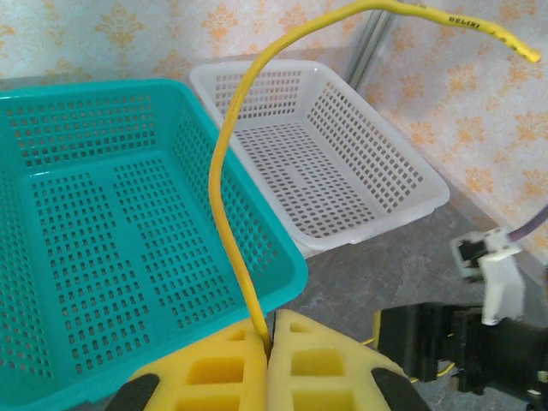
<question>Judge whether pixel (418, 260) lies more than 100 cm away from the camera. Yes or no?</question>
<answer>no</answer>
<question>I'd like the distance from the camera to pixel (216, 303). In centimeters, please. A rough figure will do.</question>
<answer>39 cm</answer>
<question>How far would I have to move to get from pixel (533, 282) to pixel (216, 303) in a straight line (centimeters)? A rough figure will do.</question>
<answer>51 cm</answer>
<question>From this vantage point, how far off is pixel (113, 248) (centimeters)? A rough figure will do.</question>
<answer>40 cm</answer>
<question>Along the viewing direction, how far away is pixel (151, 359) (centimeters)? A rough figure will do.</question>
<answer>24 cm</answer>
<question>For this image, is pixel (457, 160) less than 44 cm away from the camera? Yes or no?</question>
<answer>no</answer>
